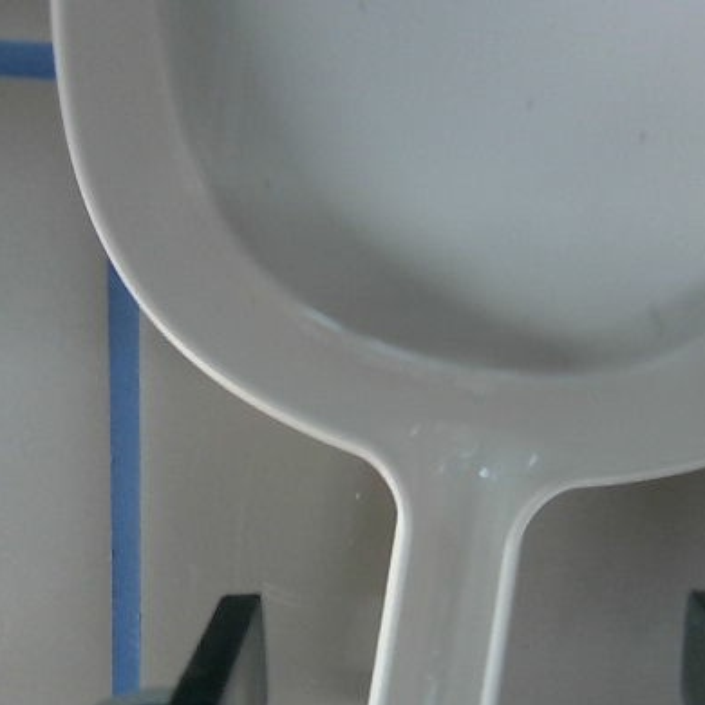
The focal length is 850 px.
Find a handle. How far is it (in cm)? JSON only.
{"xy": [465, 507], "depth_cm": 21.6}
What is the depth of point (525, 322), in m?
0.251
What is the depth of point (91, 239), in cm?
25.8
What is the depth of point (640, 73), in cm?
23.2
